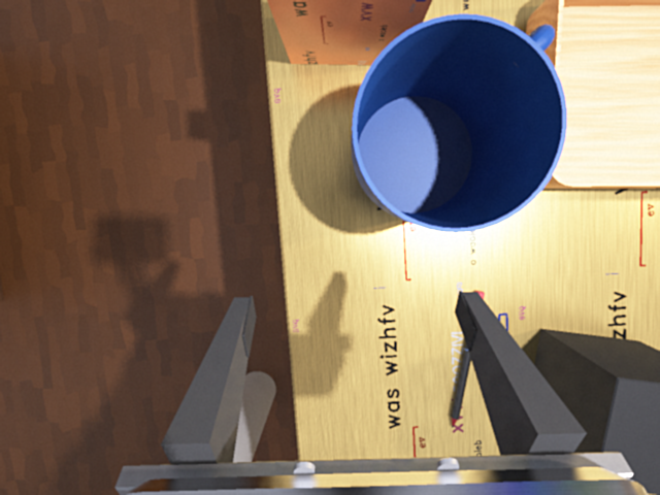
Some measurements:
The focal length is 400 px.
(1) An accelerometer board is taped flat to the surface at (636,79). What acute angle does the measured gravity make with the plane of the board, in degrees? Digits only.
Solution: 90
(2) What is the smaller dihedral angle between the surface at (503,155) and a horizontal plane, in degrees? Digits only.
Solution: 88
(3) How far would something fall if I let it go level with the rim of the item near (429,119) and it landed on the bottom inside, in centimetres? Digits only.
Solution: 11.2
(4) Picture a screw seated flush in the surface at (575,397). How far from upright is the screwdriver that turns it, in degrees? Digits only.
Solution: 90
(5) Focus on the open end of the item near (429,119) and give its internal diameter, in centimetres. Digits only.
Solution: 9.0
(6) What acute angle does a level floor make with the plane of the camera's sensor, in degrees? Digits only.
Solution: 7
